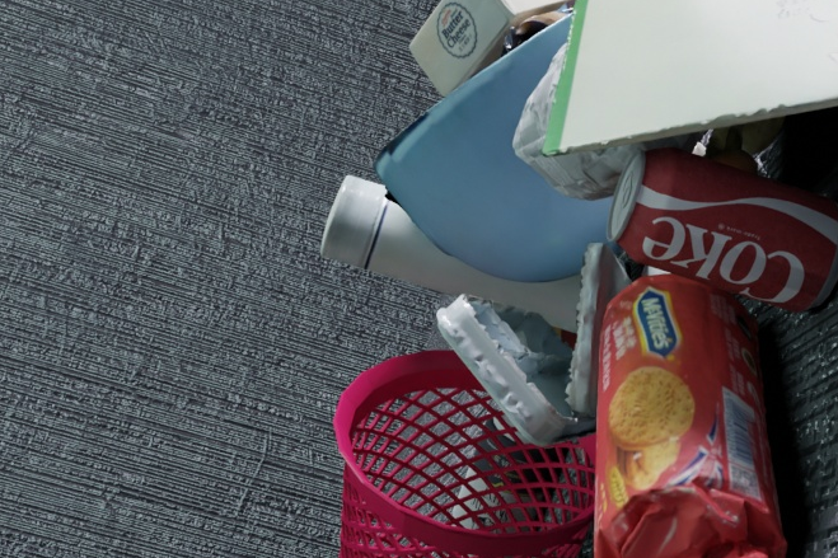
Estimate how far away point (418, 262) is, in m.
0.863
